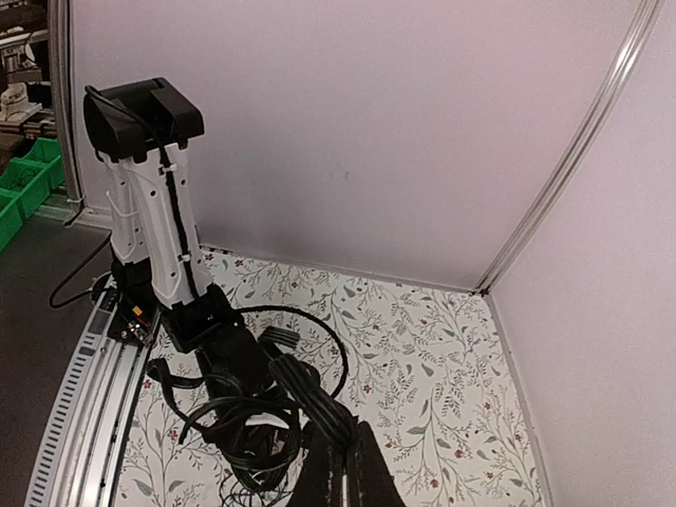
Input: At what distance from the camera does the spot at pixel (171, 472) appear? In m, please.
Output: 0.398
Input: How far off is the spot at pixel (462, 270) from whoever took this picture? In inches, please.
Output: 34.3
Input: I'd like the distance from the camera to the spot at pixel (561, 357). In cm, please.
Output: 59.2
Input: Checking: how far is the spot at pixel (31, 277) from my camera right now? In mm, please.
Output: 529
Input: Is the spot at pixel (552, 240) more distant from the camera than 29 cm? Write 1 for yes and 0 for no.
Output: 1
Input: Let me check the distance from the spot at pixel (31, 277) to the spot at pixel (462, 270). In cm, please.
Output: 97.9
